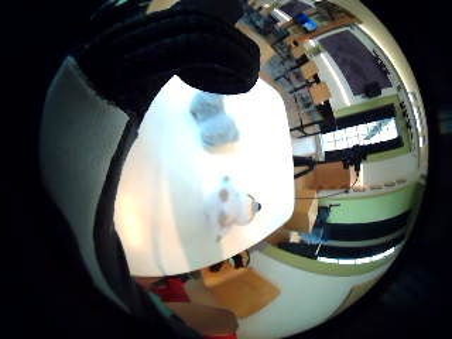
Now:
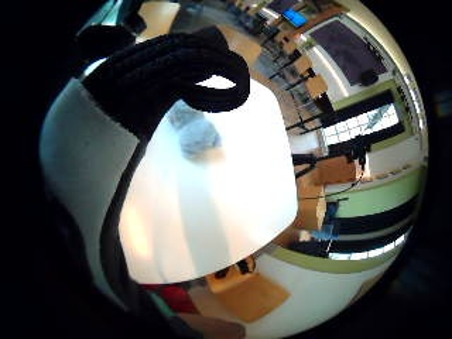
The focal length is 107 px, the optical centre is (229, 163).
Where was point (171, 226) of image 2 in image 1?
[186, 216]
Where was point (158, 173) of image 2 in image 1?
[178, 162]
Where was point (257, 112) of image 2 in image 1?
[269, 113]
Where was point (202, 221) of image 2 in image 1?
[217, 211]
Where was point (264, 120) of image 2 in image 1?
[274, 122]
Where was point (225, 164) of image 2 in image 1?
[240, 159]
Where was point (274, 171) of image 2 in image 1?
[280, 170]
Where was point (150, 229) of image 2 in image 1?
[164, 219]
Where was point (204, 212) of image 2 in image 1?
[219, 203]
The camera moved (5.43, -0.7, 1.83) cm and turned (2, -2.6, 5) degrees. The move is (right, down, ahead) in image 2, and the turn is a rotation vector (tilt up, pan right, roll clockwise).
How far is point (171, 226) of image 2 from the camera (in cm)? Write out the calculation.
Same point in image 1: (186, 216)
Lens distortion: too large to triangulate
Depth: about 19.8 cm
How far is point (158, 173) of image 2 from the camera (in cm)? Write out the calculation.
Same point in image 1: (178, 162)
Lens distortion: too large to triangulate
Depth: about 20.5 cm
